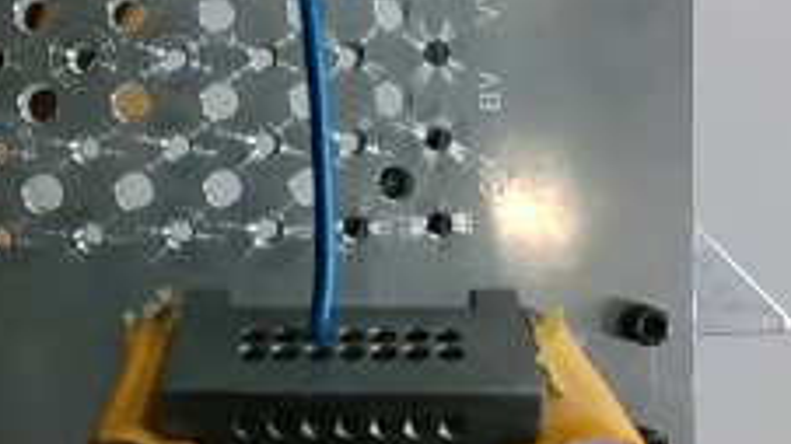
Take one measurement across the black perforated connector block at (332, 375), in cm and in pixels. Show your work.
True span ~ 4.0 cm
Endpoints: (166, 375), (537, 375)
Span in the image = 537 - 166 = 371 px
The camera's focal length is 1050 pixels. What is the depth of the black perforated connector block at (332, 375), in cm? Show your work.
Depth = focal length * true span / span in the image = 1050 * 4.0 / 371 = 11.3 cm
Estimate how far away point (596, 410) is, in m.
0.115
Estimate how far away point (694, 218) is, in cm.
27.0
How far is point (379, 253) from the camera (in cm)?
24.5
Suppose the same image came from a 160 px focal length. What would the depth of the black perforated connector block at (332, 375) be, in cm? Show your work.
Depth = focal length * true span / span in the image = 160 * 4.0 / 371 = 1.7 cm
